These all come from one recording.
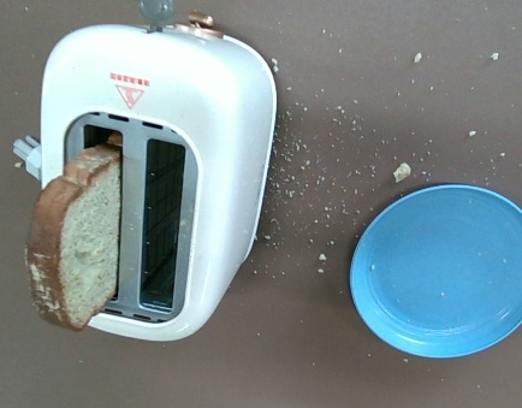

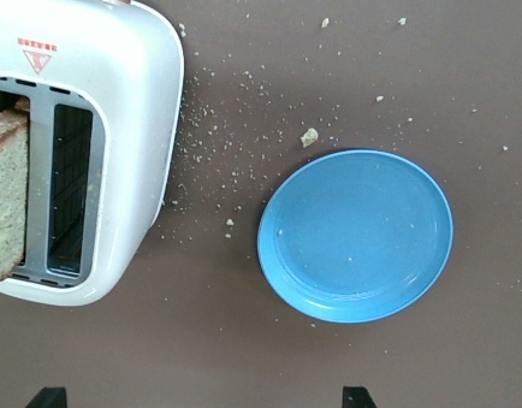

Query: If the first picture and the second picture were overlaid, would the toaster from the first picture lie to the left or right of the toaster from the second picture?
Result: right
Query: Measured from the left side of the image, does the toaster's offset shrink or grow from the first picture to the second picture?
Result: shrink
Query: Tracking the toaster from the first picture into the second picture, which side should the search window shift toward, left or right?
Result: left
